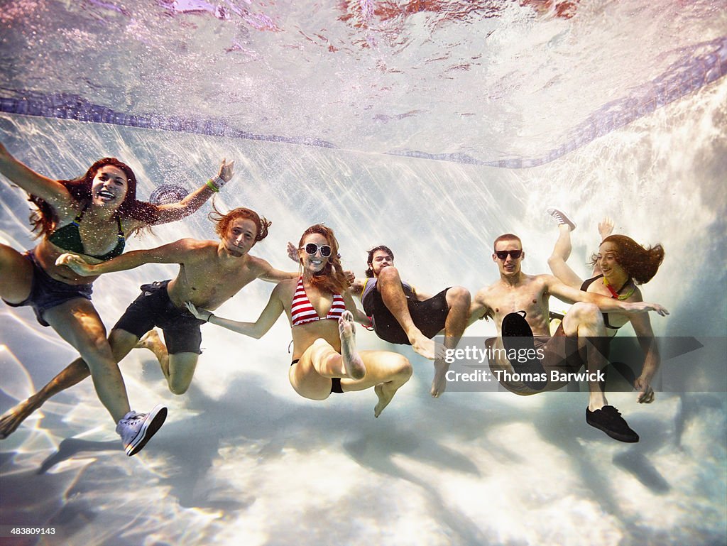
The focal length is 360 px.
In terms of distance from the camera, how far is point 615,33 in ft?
18.8

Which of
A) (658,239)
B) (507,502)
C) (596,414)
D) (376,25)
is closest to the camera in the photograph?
(596,414)

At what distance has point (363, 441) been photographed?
546 cm

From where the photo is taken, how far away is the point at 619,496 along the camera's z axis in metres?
4.64

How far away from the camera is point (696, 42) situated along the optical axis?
5.77 m

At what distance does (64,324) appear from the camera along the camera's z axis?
3980mm

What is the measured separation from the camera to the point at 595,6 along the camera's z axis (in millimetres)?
5219

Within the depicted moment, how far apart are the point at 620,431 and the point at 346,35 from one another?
20.9ft

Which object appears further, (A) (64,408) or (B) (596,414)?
(A) (64,408)

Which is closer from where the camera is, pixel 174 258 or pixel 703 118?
pixel 174 258

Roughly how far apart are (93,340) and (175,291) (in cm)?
105

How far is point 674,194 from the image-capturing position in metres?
6.41

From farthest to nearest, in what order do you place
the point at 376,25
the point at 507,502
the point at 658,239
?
1. the point at 658,239
2. the point at 376,25
3. the point at 507,502

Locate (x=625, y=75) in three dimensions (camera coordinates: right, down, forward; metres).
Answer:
(4.87, -3.67, 6.65)

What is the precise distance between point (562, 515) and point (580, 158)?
8.02 m

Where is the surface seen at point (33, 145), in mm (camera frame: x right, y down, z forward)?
(-6775, -2625, 7336)

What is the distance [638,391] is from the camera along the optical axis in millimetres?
5023

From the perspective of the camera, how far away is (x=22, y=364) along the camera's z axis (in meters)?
5.65

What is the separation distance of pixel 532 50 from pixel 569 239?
11.9ft

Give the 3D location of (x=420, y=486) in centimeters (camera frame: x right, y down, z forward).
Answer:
(74, 275, 461)

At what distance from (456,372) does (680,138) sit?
5.86m

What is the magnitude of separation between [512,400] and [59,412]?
7.49 m

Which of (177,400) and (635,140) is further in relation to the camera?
(635,140)
